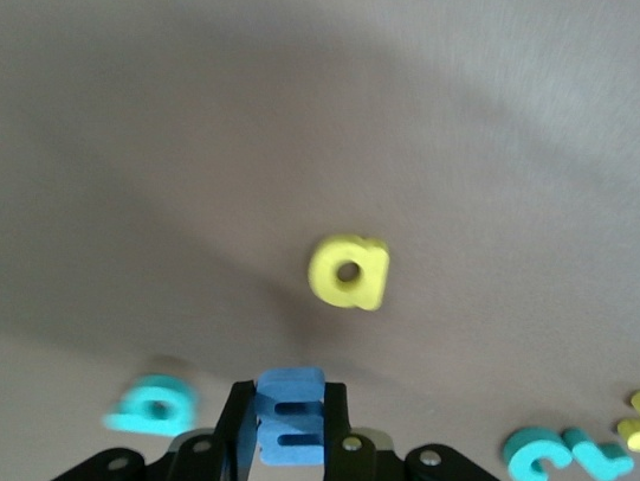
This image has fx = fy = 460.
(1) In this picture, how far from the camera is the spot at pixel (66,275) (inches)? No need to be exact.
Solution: approximately 7 in
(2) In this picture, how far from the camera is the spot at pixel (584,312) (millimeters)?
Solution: approximately 165 mm
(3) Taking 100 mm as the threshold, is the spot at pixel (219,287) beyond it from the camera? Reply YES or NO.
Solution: YES
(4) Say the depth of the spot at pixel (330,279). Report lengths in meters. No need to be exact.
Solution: approximately 0.16 m
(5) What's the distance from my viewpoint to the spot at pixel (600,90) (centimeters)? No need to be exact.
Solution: approximately 14 cm
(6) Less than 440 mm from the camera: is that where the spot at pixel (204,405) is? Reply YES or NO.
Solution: YES
